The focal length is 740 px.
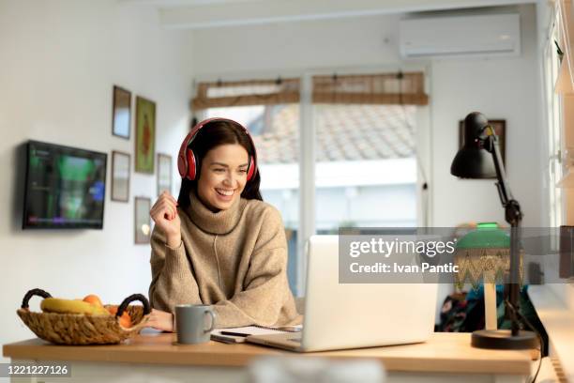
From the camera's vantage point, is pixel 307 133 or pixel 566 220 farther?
pixel 307 133

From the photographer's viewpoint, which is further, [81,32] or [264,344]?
[81,32]

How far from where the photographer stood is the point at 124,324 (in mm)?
1618

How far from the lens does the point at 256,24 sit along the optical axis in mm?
6219

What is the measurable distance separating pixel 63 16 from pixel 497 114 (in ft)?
10.7

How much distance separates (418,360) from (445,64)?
4.70 meters

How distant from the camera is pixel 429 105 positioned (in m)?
5.84

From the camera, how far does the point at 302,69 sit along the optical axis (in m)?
6.11

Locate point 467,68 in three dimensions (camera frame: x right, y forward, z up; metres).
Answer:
(1.41, 5.77, 0.96)

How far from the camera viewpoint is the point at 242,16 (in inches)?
215

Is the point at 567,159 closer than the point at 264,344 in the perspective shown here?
No

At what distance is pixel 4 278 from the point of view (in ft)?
12.5

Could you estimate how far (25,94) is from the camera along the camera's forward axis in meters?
4.02

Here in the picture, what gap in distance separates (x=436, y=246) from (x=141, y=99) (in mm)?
3676

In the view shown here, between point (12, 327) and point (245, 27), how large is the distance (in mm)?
3315

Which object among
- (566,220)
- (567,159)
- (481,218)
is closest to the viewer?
(567,159)

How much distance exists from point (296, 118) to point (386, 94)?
0.77 metres

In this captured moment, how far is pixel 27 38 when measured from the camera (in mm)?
4043

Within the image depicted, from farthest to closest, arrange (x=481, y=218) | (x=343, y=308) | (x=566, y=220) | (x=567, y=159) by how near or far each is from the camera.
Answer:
(x=481, y=218), (x=566, y=220), (x=567, y=159), (x=343, y=308)

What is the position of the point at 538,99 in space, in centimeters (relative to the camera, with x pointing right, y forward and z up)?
(185, 545, 68)

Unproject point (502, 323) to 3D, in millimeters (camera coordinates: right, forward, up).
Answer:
(1028, 3537, -630)

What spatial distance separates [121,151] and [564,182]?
3.11m

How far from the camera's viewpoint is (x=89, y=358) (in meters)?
1.51
